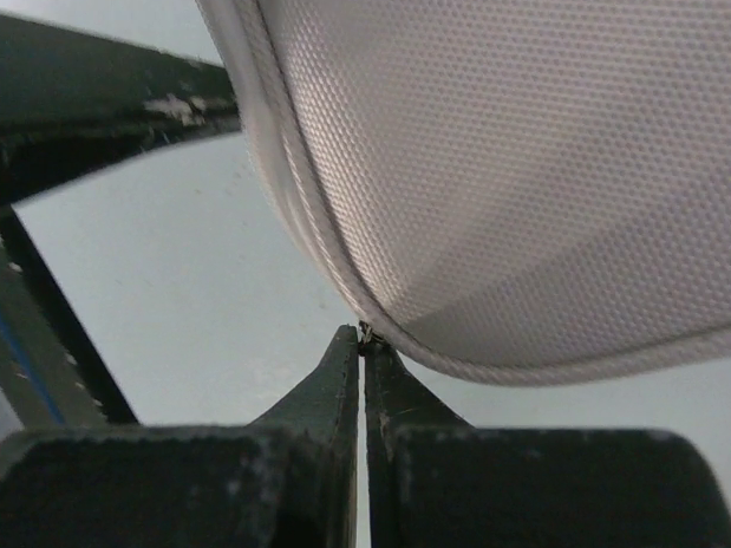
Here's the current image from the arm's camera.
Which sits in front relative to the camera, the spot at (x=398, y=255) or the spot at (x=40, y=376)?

The spot at (x=398, y=255).

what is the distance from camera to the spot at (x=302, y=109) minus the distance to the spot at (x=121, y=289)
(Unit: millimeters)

-209 mm.

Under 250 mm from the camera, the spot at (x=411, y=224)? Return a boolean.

True

